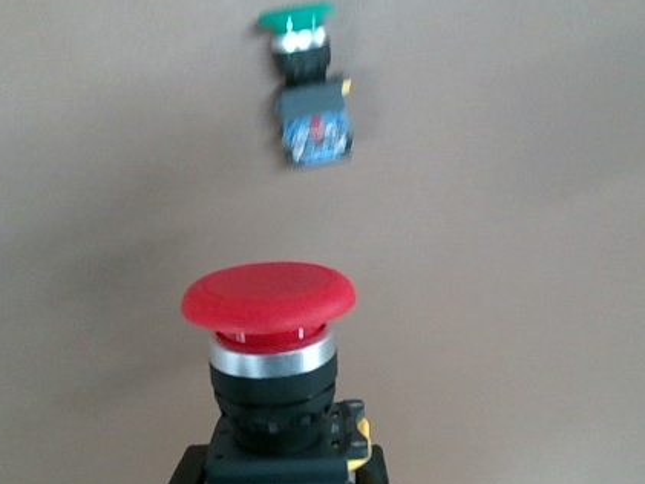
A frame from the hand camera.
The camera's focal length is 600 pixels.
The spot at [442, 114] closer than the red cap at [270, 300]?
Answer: No
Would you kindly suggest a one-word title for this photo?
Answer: Pushbuttons
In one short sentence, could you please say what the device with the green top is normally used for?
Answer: It is normally pressed by hand to start or switch electrical equipment.
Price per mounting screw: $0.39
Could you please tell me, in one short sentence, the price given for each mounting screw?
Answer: Each mounting screw costs $0.39.
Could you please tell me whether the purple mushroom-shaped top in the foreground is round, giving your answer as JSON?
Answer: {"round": true, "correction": "The mushroom-shaped top in the foreground is red, not purple."}
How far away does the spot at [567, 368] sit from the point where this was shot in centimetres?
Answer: 40.6
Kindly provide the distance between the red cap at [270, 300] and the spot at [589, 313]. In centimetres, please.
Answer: 32.8
